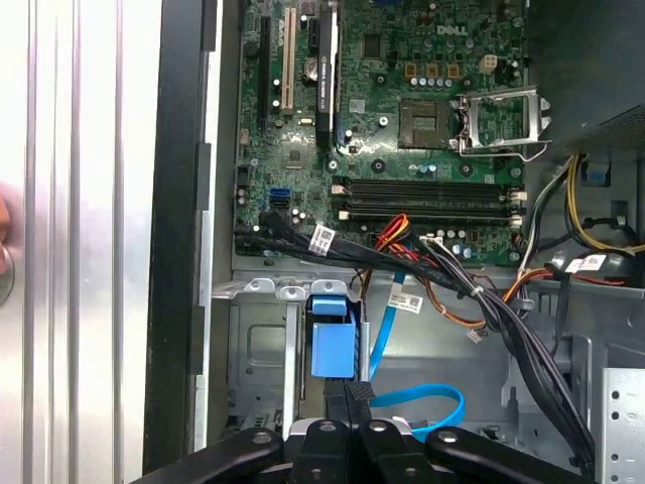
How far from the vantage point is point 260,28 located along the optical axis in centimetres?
34.1

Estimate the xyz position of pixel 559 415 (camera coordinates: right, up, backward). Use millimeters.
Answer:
(136, -96, -224)

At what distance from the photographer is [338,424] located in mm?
118

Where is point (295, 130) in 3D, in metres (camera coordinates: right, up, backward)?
(-0.021, 0.099, -0.341)

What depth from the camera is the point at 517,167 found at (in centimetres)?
34.0

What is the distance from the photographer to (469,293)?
28.0 cm

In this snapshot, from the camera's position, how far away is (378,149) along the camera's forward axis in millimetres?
341

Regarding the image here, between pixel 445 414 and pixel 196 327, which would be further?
pixel 445 414

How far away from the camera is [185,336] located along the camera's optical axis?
7.06 inches

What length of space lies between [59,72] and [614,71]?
43.5 cm

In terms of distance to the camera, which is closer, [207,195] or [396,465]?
[396,465]

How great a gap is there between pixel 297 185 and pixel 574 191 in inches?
9.60

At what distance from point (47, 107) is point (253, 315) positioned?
0.262m

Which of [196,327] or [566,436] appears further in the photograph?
[566,436]

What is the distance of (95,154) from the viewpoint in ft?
1.167

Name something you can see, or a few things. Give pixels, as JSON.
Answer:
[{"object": "blue flat wire", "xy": [460, 404]}]

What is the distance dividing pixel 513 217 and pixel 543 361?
0.119 m

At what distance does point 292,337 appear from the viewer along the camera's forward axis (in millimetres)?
200
